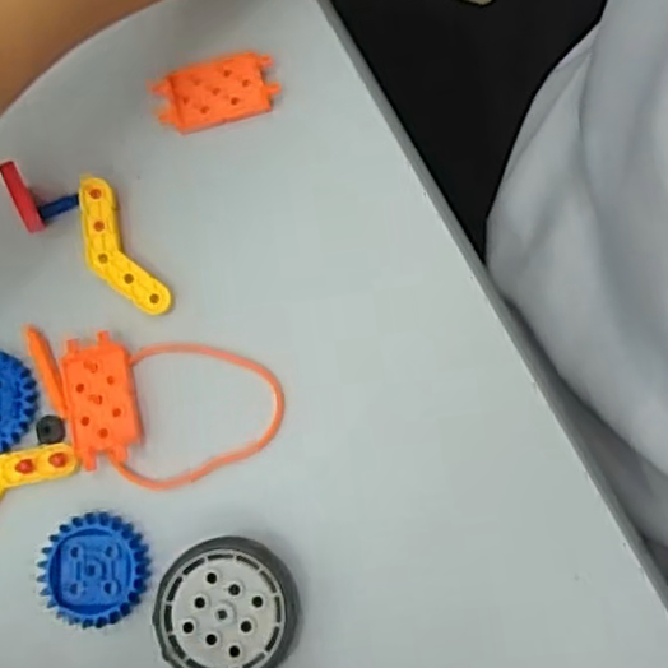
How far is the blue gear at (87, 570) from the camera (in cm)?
31.4
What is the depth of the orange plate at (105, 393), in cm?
32.5
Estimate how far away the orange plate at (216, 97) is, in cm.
35.0
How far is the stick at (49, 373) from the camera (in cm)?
33.0
